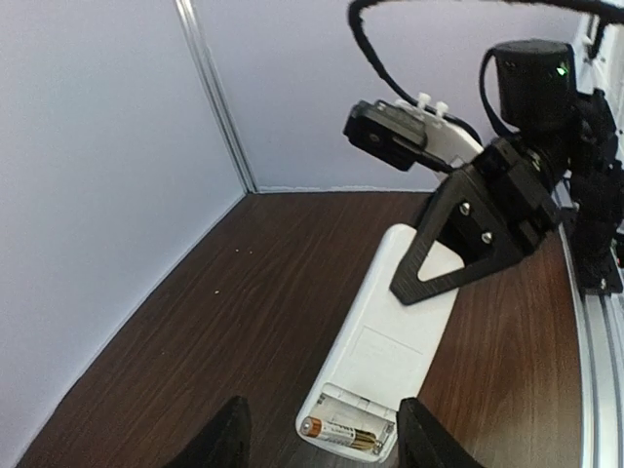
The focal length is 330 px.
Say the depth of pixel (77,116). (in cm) approx. 44.9 centimeters
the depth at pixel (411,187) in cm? approx. 65.9 centimeters
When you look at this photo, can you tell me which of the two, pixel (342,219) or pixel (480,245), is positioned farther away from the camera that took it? pixel (342,219)
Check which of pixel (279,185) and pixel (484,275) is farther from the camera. pixel (279,185)
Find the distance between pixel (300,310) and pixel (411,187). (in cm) approx. 36.4 centimeters
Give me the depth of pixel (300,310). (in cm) approx. 45.9 centimeters
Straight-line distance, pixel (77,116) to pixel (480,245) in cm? approx. 64.1 centimeters
